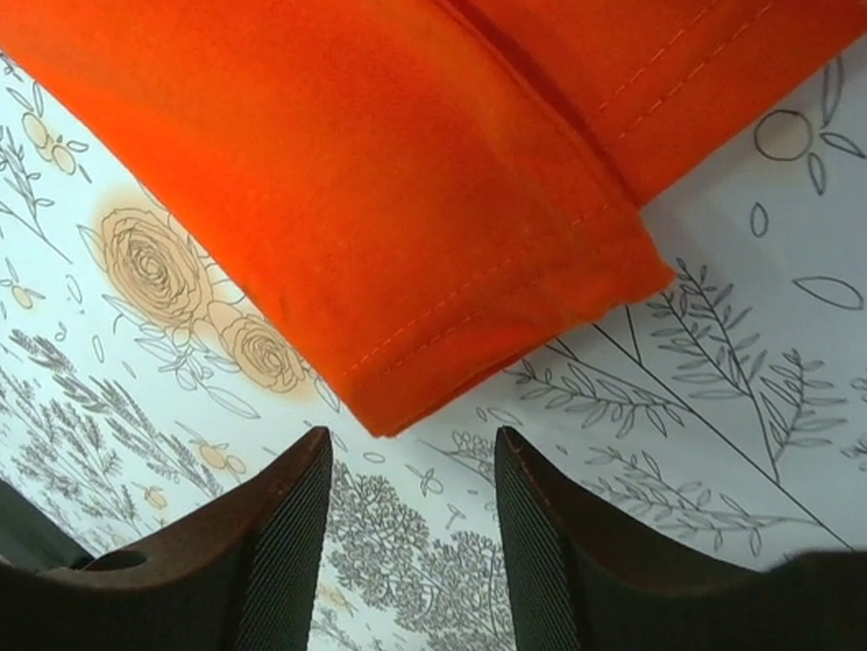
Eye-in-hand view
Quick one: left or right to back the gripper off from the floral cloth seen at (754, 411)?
left
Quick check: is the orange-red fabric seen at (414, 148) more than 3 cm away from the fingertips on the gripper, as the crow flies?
yes
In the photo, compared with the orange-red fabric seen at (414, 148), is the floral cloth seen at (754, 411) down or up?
down
